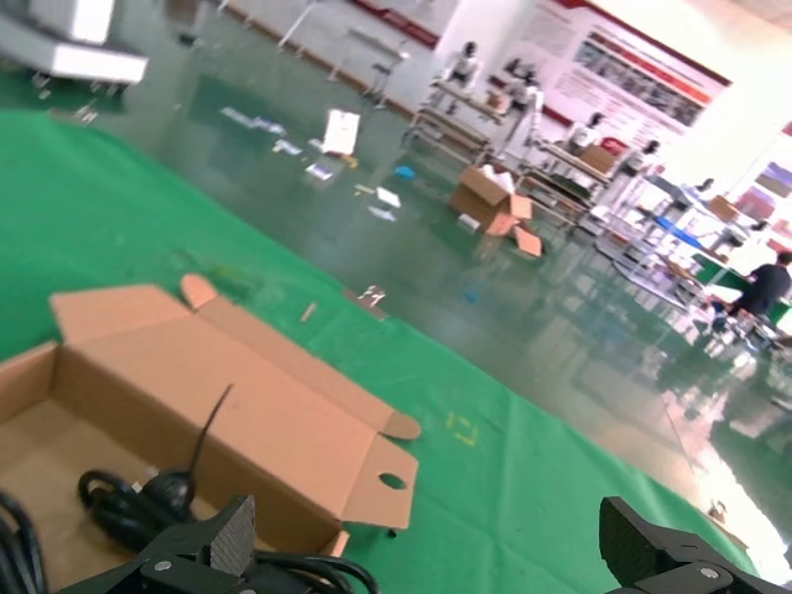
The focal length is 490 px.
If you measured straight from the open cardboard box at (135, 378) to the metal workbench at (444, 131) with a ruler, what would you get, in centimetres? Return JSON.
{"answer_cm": 675.6}

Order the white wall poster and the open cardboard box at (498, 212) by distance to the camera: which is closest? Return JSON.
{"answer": "open cardboard box"}

